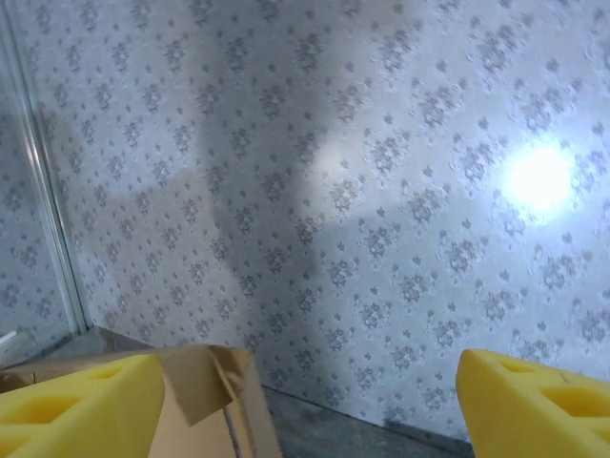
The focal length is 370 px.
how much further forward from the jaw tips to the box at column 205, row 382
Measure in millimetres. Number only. 131
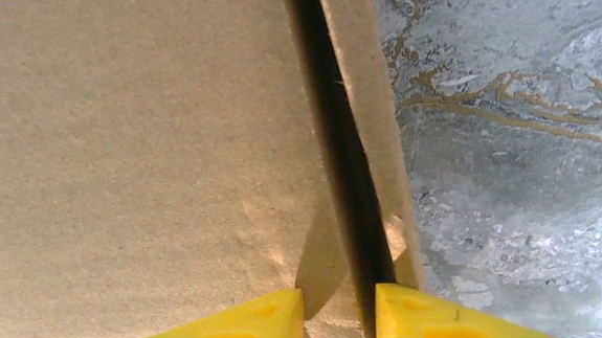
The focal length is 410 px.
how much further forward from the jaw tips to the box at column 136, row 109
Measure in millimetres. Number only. 51
